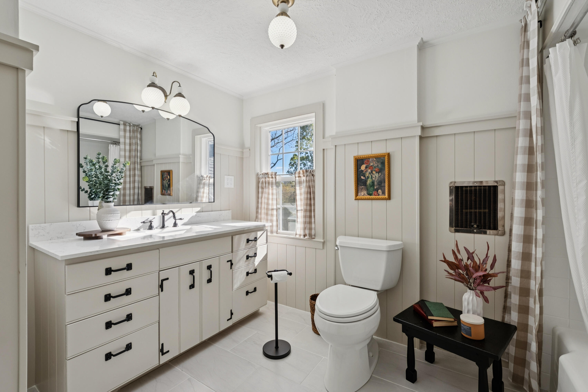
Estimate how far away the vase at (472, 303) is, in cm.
153.0
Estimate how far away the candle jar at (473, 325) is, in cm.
139.1
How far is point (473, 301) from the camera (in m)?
1.480
